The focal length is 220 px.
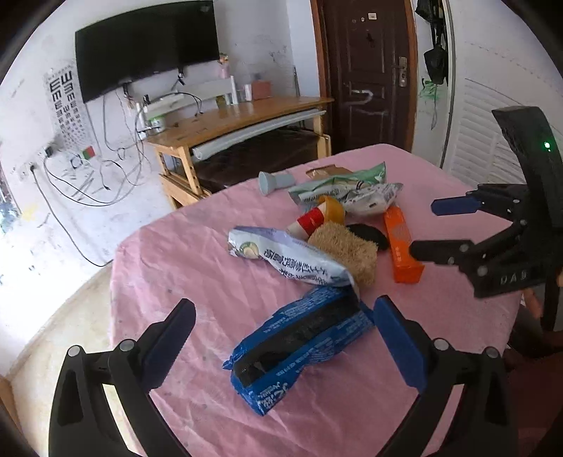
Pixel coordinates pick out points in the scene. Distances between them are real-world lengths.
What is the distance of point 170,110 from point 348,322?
1.484 m

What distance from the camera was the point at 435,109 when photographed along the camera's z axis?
3.287 feet

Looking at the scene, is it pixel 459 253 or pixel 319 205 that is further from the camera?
pixel 319 205

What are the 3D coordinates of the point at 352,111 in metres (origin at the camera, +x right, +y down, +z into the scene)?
(0.626, -1.147, 1.628)

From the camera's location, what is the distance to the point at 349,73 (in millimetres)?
1398

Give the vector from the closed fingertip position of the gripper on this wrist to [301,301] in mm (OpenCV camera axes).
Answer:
(12, 6, 8)

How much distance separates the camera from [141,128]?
978 millimetres

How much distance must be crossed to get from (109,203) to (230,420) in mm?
1464

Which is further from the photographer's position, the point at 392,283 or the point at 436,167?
the point at 436,167

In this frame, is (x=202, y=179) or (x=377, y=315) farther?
(x=202, y=179)

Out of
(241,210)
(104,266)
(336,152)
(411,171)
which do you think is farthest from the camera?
(336,152)

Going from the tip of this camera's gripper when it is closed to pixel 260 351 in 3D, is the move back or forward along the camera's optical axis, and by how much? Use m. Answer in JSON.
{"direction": "back", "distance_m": 0.030}

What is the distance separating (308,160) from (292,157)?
20.9cm

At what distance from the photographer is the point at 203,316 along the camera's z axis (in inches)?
6.59

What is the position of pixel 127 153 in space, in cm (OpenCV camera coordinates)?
(-95.4, -52.6, 99.4)

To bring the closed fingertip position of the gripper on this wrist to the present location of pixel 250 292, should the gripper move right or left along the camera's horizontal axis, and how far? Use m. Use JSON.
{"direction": "left", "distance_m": 0.028}

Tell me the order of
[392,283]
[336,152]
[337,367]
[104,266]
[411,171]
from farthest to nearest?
[336,152], [104,266], [411,171], [392,283], [337,367]

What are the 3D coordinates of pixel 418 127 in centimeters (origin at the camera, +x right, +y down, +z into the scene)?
(104.2, -85.9, 125.6)

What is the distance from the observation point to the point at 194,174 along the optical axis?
0.867m

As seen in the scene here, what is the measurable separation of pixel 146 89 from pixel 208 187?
83.8 cm

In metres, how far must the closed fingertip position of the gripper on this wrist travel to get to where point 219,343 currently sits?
0.070

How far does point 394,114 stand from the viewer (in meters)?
1.385

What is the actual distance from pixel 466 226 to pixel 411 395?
230 millimetres

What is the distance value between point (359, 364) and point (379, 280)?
80mm

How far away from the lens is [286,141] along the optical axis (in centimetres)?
128.3

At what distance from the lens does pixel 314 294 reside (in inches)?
5.81

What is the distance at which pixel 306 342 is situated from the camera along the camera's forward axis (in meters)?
0.105
